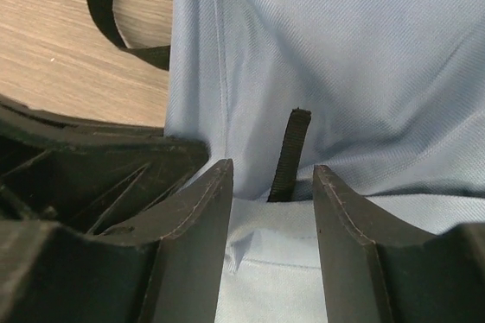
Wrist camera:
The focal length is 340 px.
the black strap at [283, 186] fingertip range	15 mm
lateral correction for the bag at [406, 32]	Right
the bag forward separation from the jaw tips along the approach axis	36 mm
